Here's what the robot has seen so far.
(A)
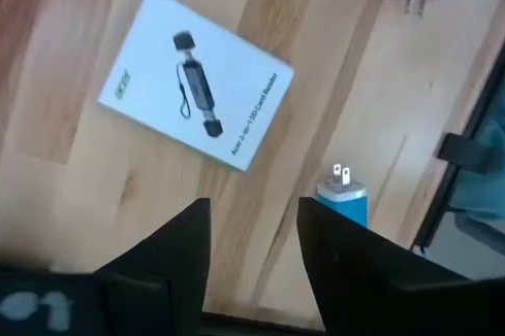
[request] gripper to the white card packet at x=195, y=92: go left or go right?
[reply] left
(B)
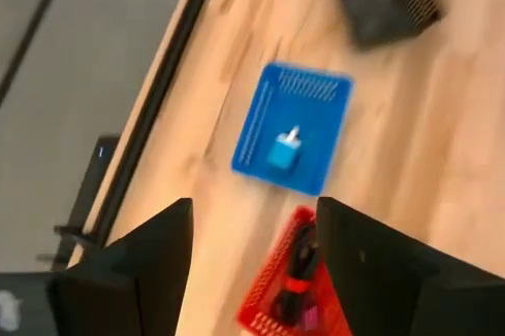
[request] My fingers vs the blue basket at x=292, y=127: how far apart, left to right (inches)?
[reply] right 3.1
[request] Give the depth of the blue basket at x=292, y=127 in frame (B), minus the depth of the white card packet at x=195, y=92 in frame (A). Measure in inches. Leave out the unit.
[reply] 9.1
